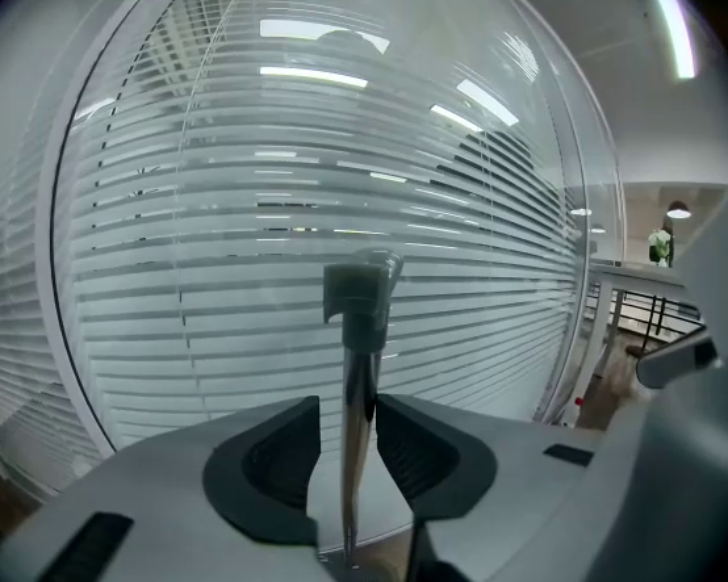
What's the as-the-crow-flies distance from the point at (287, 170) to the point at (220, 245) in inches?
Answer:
It comes to 3.5 inches.
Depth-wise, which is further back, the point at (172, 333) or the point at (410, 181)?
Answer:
The point at (410, 181) is farther.
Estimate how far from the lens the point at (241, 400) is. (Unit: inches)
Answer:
I'd estimate 6.4 inches.
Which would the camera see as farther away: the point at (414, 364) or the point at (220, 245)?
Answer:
It's the point at (414, 364).
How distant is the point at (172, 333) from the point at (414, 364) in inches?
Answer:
10.6 inches or so.
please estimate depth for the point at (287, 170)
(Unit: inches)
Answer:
Somewhere near 6.1 inches.
